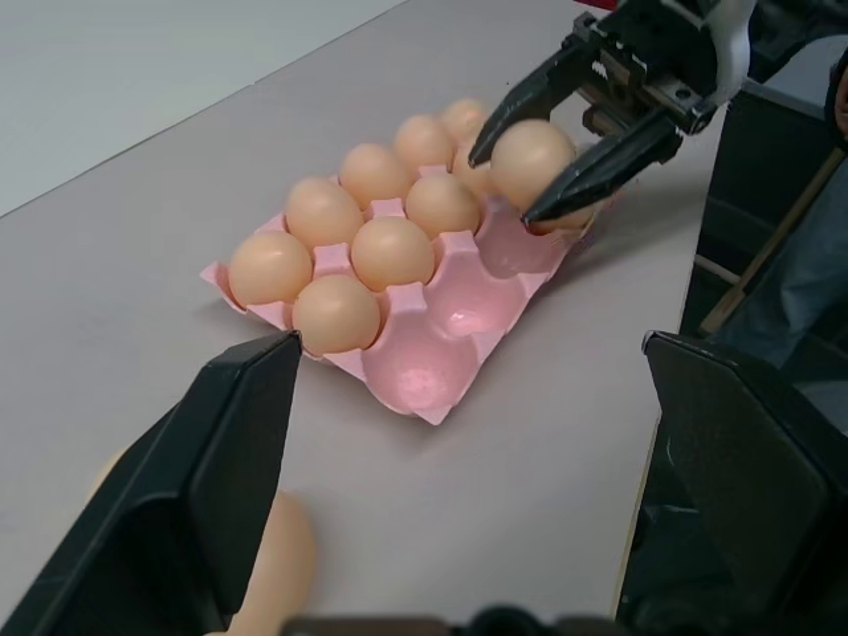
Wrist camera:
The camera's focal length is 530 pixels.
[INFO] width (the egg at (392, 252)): 4cm
